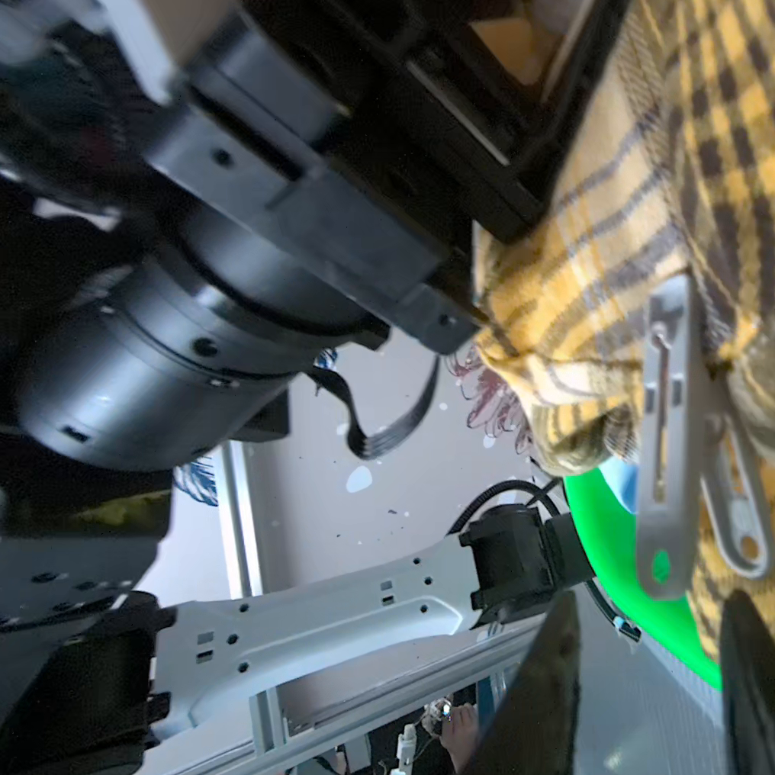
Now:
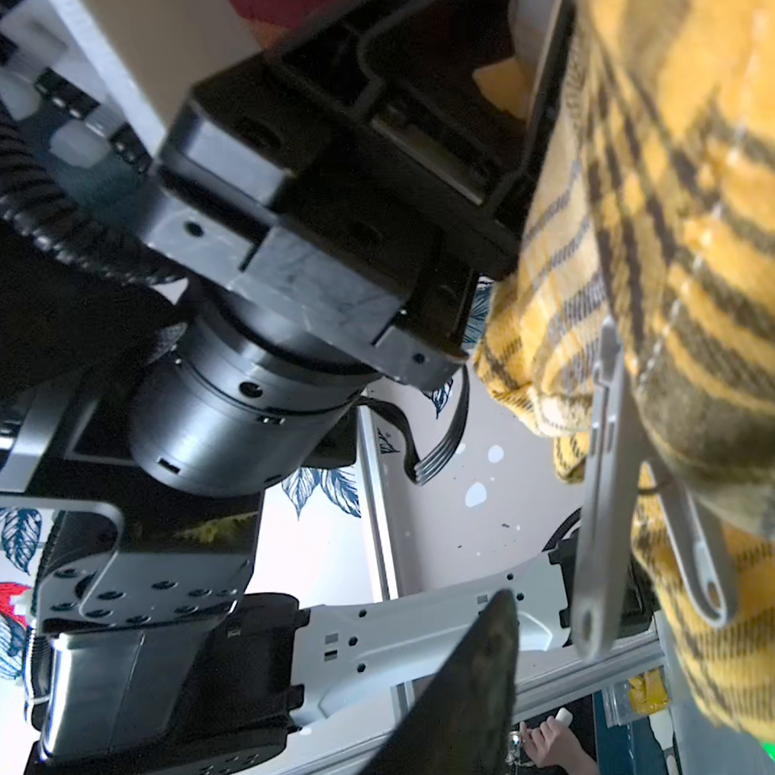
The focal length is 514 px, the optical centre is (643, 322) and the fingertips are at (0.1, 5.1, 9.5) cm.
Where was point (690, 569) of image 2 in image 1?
[723, 523]
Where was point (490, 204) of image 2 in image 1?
[515, 167]
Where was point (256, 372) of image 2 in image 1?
[217, 327]
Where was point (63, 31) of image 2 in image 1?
out of view
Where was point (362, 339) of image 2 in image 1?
[389, 296]
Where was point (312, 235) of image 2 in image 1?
[357, 180]
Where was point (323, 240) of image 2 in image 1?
[368, 187]
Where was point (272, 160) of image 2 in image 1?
[327, 93]
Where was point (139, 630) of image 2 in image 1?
out of view
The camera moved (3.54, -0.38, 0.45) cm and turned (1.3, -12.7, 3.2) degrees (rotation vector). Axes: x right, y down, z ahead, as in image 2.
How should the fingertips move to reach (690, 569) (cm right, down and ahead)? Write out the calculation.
In image 1: (723, 523)
Lens distortion: small
With the camera's turn undone = (723, 523) rotated by (-1.3, 12.7, -3.2) degrees = (860, 542)
Parallax in x = 860 - 690 = 170 px
Pixels from centre = 860 - 643 = 217 px
Depth = (focal length * move right - pixels from centre * move ahead) / parallax = (514 * 3.54 - 217 * 0.45) / 170 = (1819.56 - 97.65) / 170 = 1721.91 / 170 = 10.1 cm
Right of the camera ≈ 0.9 cm
Down from the camera ≈ 4.5 cm
From the fingertips = (right, down, depth) - fingertips = (0.9, 4.5, 10.1) - (0.1, 5.1, 9.5) = (0.8, -0.6, 0.6) cm
Would closing now pinch that exact spot? maybe
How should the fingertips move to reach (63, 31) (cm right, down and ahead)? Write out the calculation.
In image 1: out of view, so can't triangulate
Depth by eye ≈ 10.6 cm
Right of the camera ≈ -12.0 cm
Down from the camera ≈ -5.6 cm
From the fingertips = (right, down, depth) - fingertips = (-12.0, -5.6, 10.6) - (0.1, 5.1, 9.5) = (-12.1, -10.7, 1.1) cm
Would closing now pinch that exact spot? no
